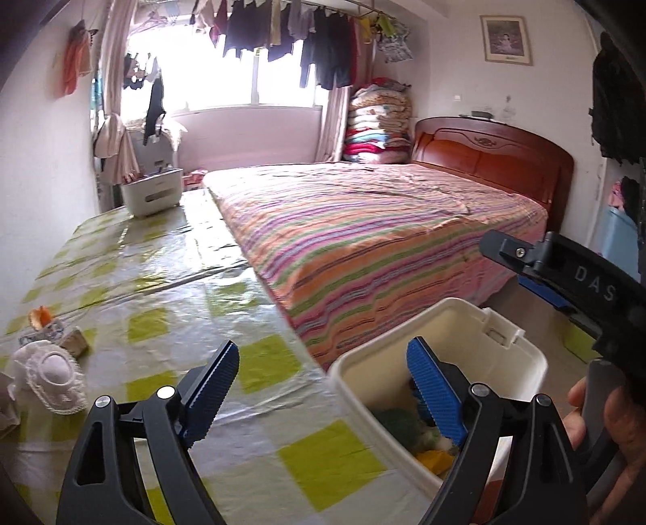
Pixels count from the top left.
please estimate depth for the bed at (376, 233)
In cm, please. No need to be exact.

47 cm

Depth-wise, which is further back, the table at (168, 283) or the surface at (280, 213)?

the surface at (280, 213)

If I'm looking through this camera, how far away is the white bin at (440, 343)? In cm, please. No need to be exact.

29 cm

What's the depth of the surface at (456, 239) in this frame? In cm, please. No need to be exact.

55 cm

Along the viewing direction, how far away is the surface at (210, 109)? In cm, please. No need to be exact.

196 cm

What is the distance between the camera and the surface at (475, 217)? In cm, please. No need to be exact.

68 cm

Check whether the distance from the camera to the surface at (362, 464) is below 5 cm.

no

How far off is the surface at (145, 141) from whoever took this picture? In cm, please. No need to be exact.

130 cm

